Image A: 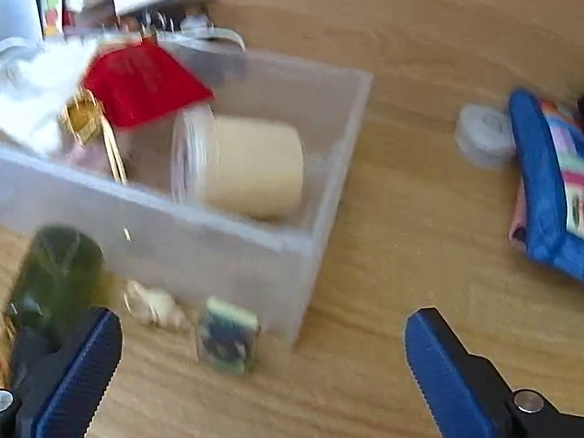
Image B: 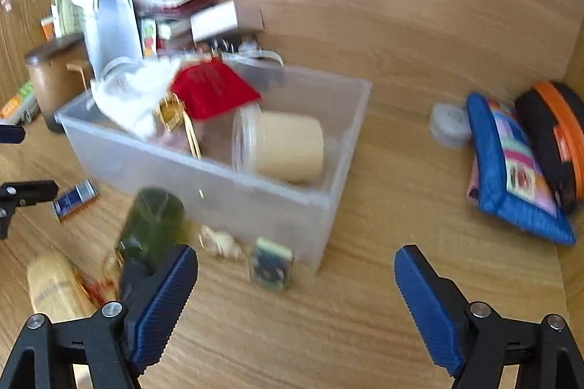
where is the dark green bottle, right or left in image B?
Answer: Left
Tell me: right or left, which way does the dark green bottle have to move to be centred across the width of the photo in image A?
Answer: Right
